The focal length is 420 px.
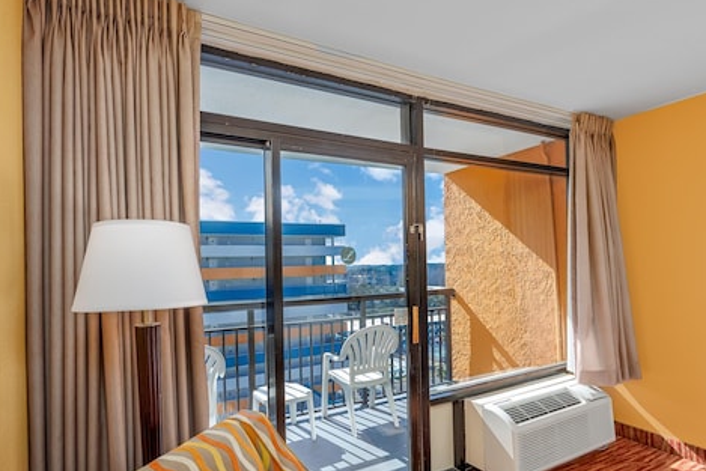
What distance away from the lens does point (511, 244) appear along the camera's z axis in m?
3.35

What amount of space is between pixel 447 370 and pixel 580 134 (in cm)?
192

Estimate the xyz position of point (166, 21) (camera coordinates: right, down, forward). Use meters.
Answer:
(-0.75, -0.85, 1.68)

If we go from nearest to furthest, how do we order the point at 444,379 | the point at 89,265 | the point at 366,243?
the point at 89,265, the point at 366,243, the point at 444,379

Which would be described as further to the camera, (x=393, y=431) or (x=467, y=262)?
(x=467, y=262)

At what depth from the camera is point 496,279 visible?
3.26 m

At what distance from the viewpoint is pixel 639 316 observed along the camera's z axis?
329 cm

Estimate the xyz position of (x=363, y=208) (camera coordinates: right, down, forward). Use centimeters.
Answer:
(5, -15, 242)

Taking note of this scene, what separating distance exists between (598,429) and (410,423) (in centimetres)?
137

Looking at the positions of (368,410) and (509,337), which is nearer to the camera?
(368,410)

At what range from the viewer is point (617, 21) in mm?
2107

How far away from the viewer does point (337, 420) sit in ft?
8.65

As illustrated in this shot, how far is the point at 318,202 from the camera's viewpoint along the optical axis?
2.26 metres

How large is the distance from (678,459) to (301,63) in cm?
346

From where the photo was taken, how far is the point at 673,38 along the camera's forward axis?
2.29 metres

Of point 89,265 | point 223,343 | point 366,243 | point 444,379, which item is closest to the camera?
point 89,265

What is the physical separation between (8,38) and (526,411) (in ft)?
10.0

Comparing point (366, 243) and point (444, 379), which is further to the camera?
point (444, 379)

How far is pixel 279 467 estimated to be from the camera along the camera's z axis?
4.10 ft

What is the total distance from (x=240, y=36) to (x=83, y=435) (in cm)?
176

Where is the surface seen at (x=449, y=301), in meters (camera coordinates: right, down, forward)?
(0.67, 0.48, 3.07)

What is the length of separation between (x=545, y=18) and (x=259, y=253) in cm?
167

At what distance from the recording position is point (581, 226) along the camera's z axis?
10.3 ft
